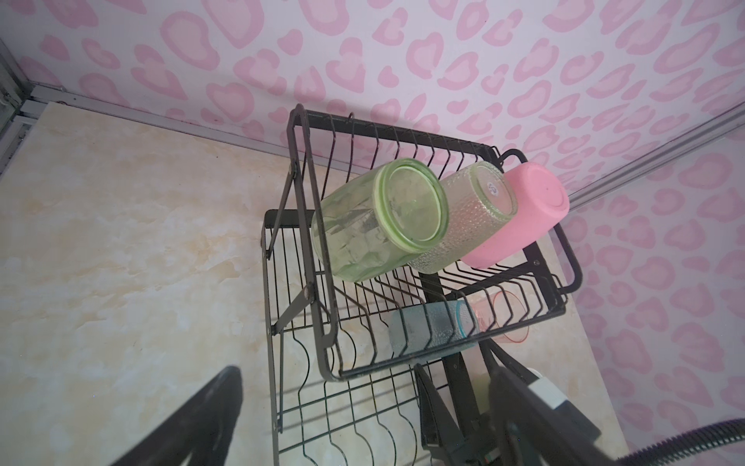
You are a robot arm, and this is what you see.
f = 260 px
L/R of the pink cup at pixel (541, 196) w.r.t. gripper:
right
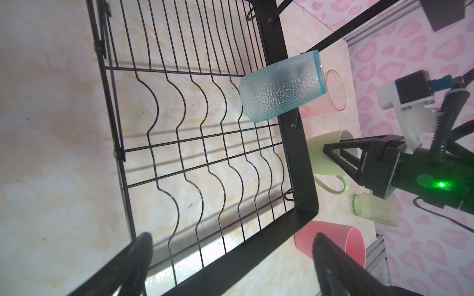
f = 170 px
L/R of the pink cup at pixel (344, 234) w.r.t. gripper:
right
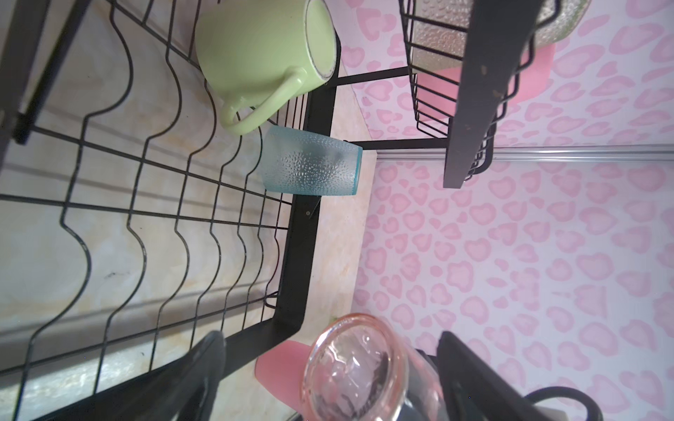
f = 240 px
L/R of the green mug at pixel (265, 44) w.r.t. gripper:
left
